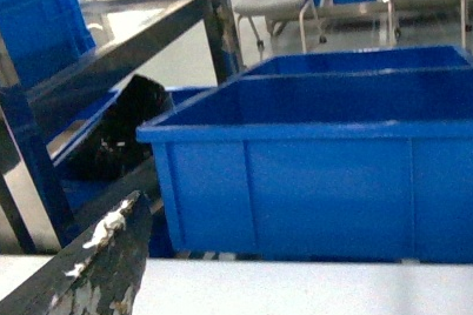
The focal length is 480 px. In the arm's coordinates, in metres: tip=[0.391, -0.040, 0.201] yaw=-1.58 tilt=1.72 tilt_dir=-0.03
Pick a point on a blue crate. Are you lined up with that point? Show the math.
Blue crate: at (373, 165)
Going straight down, the gripper lands: below the picture
Error right in the picture ~ 0.040 m
Error up in the picture ~ 0.375 m
Picture right, in the arm's axes = (cos(yaw), sin(yaw)) = (cos(-1.58), sin(-1.58)) = (-0.009, -1.000)
Picture up, in the arm's axes = (-sin(yaw), cos(yaw)) = (1.000, -0.009)
Move = error right * picture right + error up * picture up = 0.040 * (-0.009, -1.000) + 0.375 * (1.000, -0.009) = (0.375, -0.043) m
Goal = tip + move = (0.391, -0.040) + (0.375, -0.043) = (0.766, -0.083) m
Length of the move = sqrt(0.375**2 + (-0.043)**2) = 0.377 m
Lined up (within 0.02 m)? 0.377 >= 0.02, so no
